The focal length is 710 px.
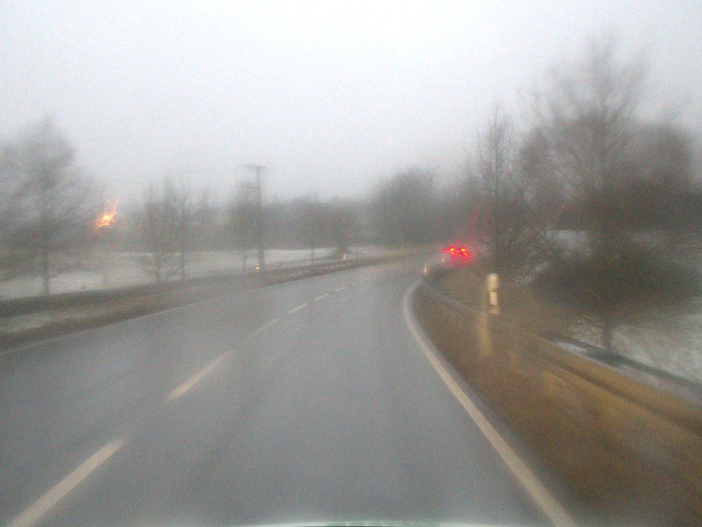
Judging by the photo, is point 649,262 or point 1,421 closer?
point 1,421

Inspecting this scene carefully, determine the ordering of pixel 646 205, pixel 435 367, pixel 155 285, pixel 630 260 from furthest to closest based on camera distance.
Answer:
1. pixel 155 285
2. pixel 630 260
3. pixel 646 205
4. pixel 435 367

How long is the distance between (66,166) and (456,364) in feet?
161

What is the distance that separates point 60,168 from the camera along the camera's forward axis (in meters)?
53.1

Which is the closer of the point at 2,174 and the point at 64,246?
the point at 2,174

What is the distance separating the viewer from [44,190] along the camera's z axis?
176 feet

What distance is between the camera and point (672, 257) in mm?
16985

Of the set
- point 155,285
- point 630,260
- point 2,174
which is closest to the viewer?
point 630,260

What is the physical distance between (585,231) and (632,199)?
6.45 feet

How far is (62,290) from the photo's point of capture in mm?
14452

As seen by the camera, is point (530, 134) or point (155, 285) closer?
point (530, 134)

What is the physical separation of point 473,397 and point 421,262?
26004mm

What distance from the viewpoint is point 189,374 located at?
8.70m

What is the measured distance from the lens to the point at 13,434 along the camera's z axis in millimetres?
5990

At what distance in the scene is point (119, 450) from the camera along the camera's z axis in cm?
563

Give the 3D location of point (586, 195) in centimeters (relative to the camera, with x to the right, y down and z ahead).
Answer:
(540, -149, 1626)

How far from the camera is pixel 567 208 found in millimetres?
19424

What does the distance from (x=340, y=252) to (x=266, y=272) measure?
23883mm

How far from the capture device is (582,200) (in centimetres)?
1654

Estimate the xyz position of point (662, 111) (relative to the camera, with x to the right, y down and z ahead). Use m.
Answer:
(7.47, -3.46, 17.02)

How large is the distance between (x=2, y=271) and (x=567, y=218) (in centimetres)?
1577

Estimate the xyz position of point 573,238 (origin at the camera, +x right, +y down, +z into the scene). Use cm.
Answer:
(576, -61, 1837)

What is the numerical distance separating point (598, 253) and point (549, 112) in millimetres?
3865
